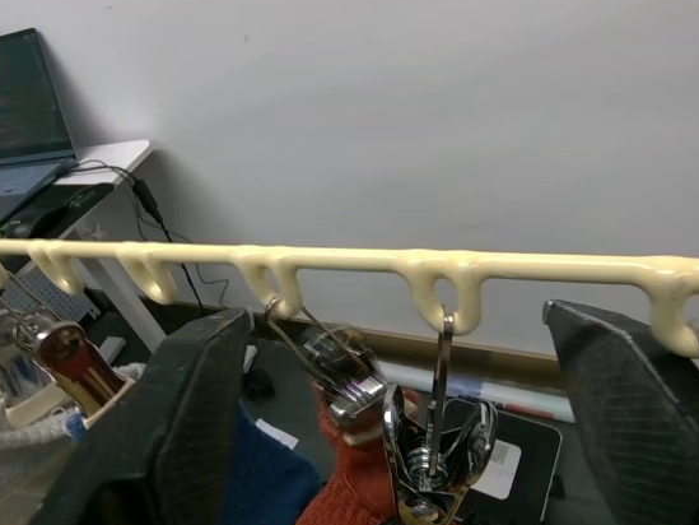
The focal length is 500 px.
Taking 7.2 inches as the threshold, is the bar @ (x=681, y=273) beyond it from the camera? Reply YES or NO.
NO

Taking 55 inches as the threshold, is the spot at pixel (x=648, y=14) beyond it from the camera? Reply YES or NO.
NO

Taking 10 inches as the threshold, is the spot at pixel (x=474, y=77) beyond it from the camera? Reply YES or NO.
YES

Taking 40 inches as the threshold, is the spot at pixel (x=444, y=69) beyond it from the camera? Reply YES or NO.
NO

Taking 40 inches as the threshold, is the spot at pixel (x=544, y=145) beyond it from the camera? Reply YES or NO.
NO

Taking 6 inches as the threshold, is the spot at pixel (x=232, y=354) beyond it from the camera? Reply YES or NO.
NO

